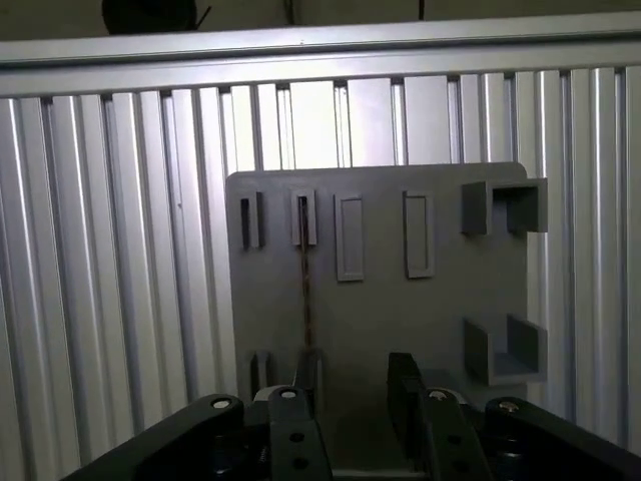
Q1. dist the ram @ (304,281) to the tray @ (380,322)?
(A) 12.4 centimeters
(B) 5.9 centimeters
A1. B

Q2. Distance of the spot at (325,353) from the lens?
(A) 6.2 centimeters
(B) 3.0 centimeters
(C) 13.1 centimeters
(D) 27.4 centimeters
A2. D

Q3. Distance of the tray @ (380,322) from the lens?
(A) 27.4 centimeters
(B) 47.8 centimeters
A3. A

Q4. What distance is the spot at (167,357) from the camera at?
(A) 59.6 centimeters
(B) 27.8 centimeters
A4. B

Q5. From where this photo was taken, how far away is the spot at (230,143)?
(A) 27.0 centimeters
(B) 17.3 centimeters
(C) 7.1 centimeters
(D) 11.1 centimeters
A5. A

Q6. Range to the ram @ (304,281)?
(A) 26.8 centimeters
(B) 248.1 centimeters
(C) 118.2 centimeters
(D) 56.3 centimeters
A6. A

